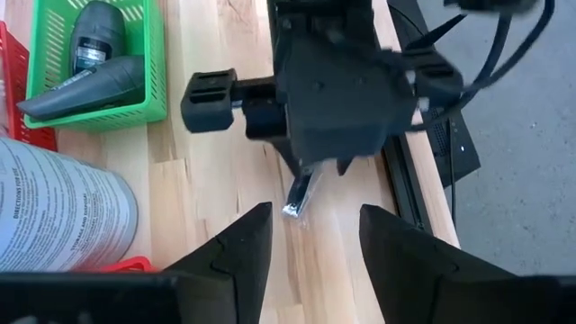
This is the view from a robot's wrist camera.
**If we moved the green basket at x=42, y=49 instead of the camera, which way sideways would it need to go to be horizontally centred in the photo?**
Right

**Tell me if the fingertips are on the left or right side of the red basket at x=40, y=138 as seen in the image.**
Right

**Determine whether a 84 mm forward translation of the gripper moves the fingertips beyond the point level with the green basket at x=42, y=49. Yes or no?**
No

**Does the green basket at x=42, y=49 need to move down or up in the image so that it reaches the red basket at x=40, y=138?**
Down

